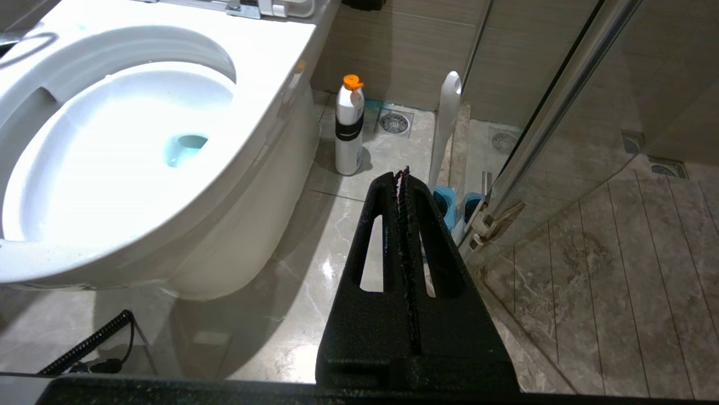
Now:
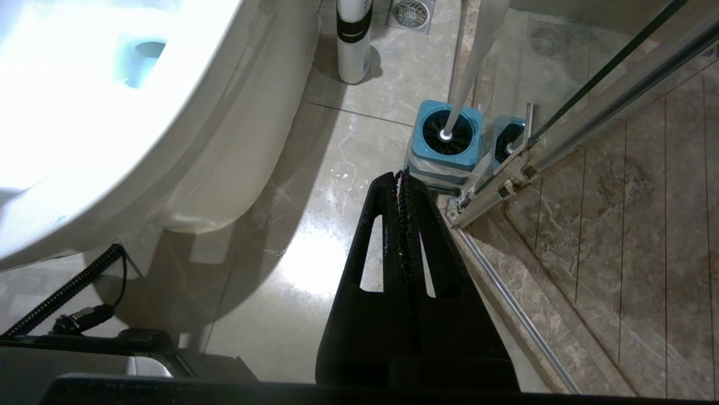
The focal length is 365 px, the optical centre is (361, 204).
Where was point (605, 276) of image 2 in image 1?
[582, 338]
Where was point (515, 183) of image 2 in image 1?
[482, 236]
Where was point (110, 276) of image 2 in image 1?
[118, 340]
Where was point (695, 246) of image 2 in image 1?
[658, 309]
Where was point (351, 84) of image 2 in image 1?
[346, 176]
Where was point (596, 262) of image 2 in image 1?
[571, 324]
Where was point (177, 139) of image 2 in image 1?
[220, 188]
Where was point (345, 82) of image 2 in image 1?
[341, 174]
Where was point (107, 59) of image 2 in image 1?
[156, 147]
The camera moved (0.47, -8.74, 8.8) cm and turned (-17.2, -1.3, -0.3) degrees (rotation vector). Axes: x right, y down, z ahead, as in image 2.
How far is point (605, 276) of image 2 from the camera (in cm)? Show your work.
In image 1: (582, 338)
Lens distortion: small
With the camera's turn undone = (582, 338) rotated by (17.2, 1.3, 0.3) degrees = (579, 225)
Parallax in y = 225 − 276 = -51 px
Pixels from centre = 225 − 204 = 21 px
Depth = (focal length × move down − pixels from centre × move ahead) ÷ parallax = (365 × (-8.74) − 21 × 8.8) ÷ (-51) = (-3190.1 − 184.8) ÷ (-51) = -3374.9 ÷ (-51) = 66.2 cm
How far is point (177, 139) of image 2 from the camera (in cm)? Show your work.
In image 1: (220, 188)
Lens distortion: small
With the camera's turn undone = (220, 188) rotated by (17.2, 1.3, 0.3) degrees = (222, 73)
Parallax in y = 73 − 139 = -66 px
Pixels from centre = 73 − 204 = -131 px
Depth = (focal length × move down − pixels from centre × move ahead) ÷ parallax = (365 × (-8.74) − (-131) × 8.8) ÷ (-66) = (-3190.1 − (-1152.8)) ÷ (-66) = -2037.3 ÷ (-66) = 30.9 cm
